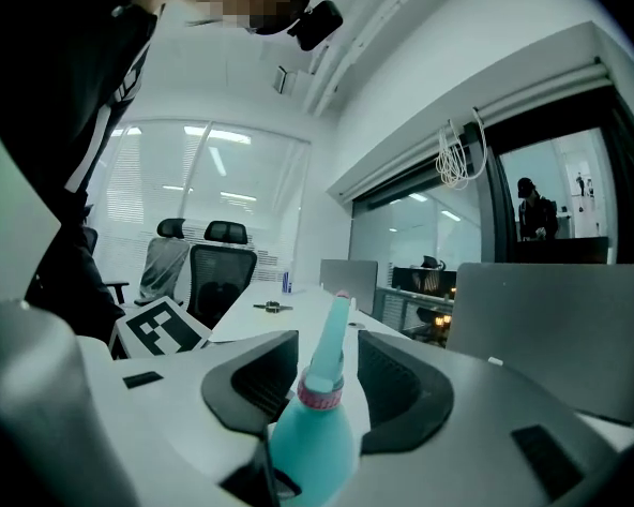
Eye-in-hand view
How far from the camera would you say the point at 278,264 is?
~162cm
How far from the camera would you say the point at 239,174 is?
~149cm
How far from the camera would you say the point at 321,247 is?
~170cm
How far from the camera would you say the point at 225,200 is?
~146cm
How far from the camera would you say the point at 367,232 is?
~177cm
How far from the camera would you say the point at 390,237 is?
~152cm
